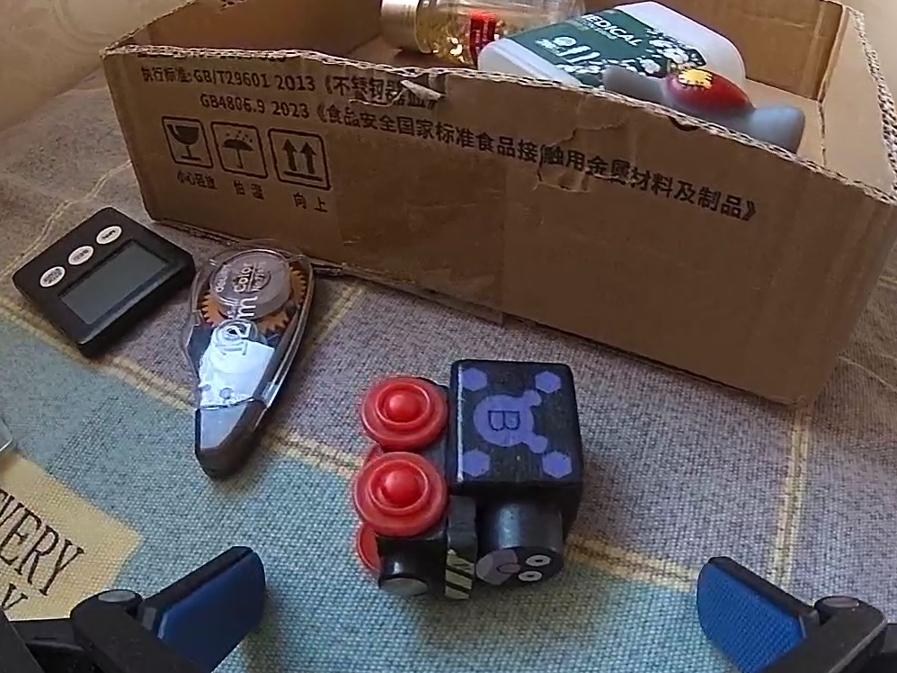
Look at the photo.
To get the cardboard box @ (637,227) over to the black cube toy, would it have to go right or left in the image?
left
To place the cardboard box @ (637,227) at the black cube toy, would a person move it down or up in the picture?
down
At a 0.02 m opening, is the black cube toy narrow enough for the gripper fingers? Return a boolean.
false
